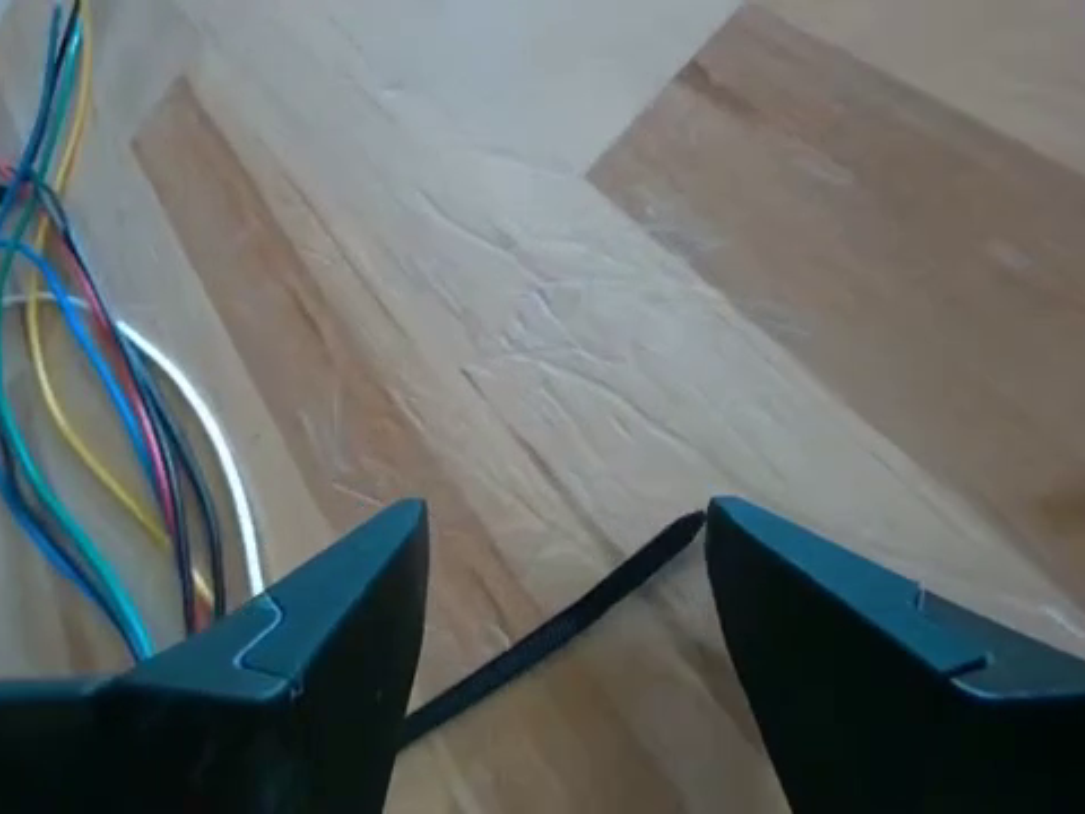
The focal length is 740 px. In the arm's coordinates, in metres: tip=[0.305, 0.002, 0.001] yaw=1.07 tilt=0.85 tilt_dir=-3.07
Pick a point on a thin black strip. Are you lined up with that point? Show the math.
Thin black strip: at (554, 634)
Spot straight below the gripper: (620, 546)
Gap right in the image ≈ -0.013 m
Gap up in the image ≈ -0.014 m
Image right, in the arm's axes = (cos(yaw), sin(yaw)) = (cos(1.07), sin(1.07)) = (0.480, 0.877)
Image up, in the arm's axes = (-sin(yaw), cos(yaw)) = (-0.877, 0.480)
Move = gap right * image right + gap up * image up = -0.013 * (0.480, 0.877) + (-0.014) * (-0.877, 0.480) = (0.006, -0.018) m
New position = tip + move = (0.305, 0.002) + (0.006, -0.018) = (0.311, -0.016) m
Distance to move = sqrt(0.006^2 + (-0.018)^2) = 0.019 m
Lined up (within 0.02 m)? 0.019 < 0.02, so yes
